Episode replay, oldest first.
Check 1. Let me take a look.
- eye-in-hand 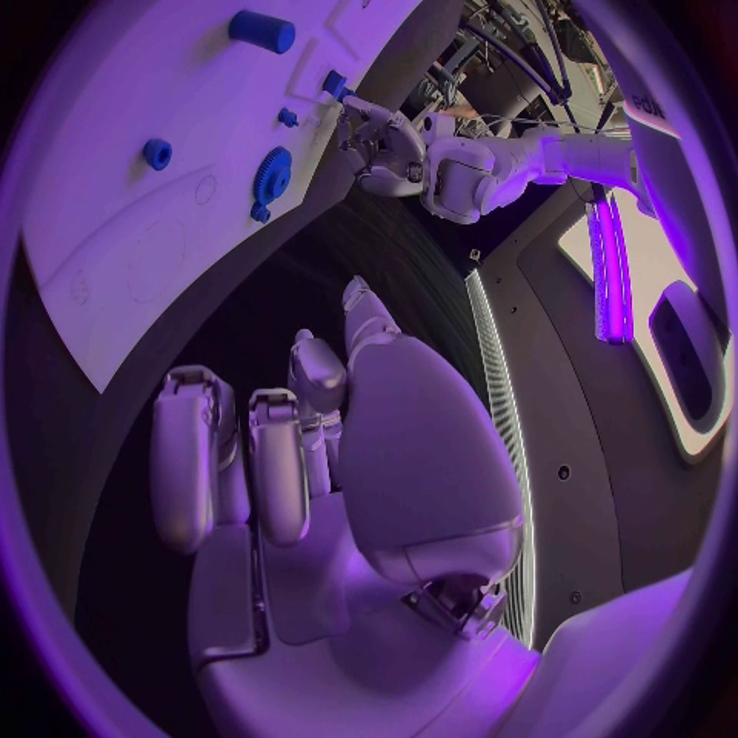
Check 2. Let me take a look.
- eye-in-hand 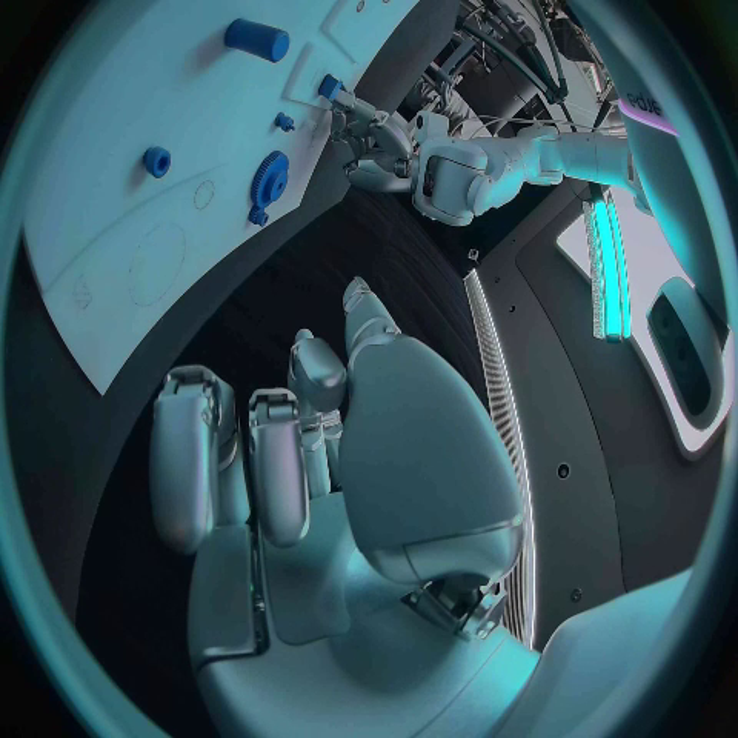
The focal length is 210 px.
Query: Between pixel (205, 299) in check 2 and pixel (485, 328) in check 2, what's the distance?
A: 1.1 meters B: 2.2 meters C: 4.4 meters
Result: B
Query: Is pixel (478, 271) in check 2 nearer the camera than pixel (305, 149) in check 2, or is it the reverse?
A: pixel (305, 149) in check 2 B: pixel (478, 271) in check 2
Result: A
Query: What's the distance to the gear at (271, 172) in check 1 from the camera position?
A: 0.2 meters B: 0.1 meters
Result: A
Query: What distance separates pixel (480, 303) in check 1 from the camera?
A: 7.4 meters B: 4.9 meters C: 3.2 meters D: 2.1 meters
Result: D
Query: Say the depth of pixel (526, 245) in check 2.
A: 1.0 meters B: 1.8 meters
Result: B
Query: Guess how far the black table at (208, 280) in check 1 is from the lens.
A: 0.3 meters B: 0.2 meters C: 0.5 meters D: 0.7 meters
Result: B
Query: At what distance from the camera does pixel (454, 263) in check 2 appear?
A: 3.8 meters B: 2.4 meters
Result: B
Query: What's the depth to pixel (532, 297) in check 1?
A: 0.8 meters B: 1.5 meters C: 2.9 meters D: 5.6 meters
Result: B
